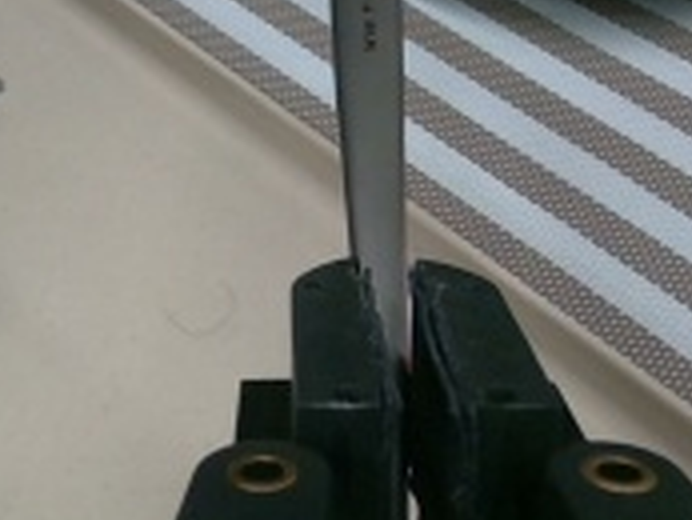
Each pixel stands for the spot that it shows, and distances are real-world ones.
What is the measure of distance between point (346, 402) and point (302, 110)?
0.173 m

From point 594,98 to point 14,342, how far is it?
0.527 ft

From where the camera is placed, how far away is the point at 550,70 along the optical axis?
242 mm

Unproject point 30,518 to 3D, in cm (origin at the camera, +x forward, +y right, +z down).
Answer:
(17.1, -6.4, 5.2)

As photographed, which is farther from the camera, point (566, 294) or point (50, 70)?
point (50, 70)

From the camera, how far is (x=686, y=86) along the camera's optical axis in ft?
0.785

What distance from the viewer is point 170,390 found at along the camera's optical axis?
7.34 inches

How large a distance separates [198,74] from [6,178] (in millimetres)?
56

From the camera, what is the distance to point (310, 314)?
81 millimetres

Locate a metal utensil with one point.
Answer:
[366,78]

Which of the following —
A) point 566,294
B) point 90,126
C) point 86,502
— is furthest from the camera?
point 90,126

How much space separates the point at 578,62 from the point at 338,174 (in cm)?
8.1

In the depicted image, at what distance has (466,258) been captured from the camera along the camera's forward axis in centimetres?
19.2

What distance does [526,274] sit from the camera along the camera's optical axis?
0.206 meters

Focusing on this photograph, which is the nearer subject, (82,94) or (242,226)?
(242,226)

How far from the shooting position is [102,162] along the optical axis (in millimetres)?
220

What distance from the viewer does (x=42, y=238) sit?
20.7 cm

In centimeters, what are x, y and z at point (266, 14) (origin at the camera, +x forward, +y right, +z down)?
(25.3, -2.4, -7.1)
